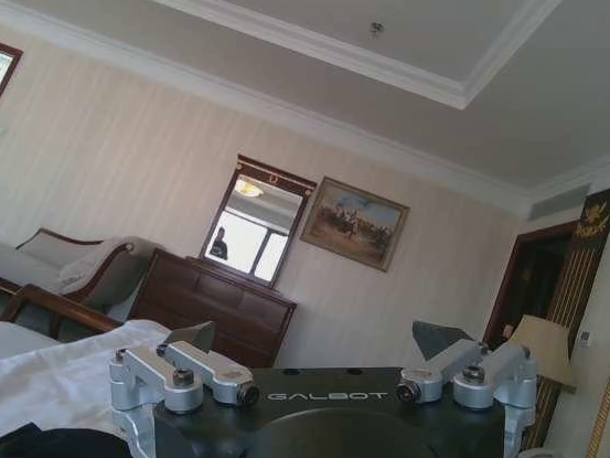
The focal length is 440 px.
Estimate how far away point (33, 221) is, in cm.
387.1
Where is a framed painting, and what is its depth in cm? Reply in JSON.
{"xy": [356, 224], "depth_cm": 379.5}
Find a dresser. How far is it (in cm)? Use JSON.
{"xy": [184, 291], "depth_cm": 328.9}
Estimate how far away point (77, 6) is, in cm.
360.5
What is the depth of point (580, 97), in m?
2.355
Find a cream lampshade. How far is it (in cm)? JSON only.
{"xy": [543, 336], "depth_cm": 231.4}
